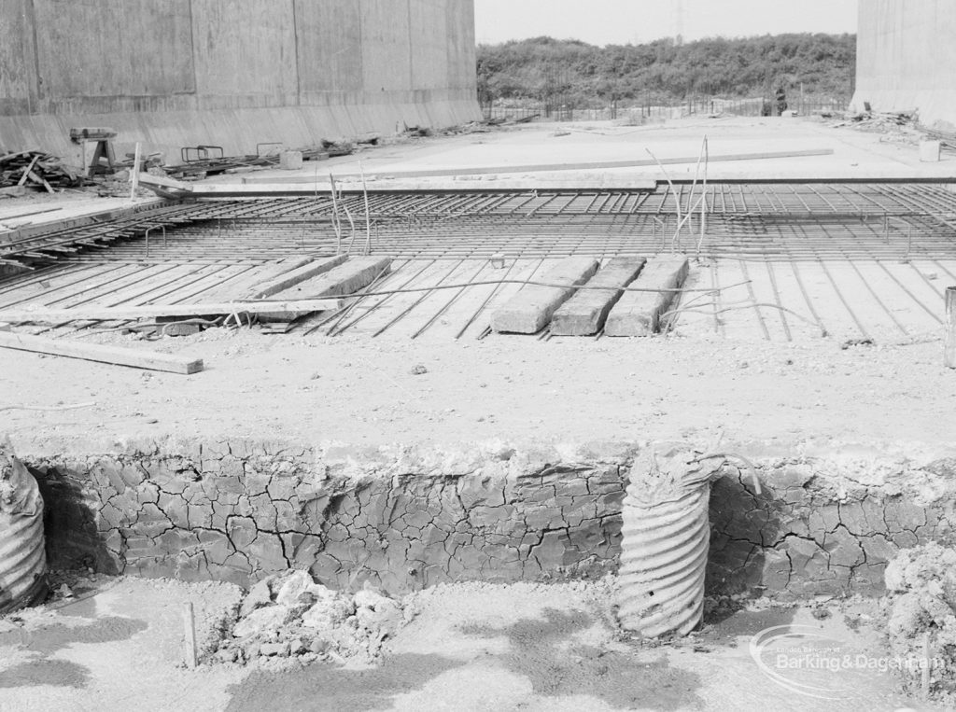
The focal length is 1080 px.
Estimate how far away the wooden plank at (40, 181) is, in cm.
1368.0
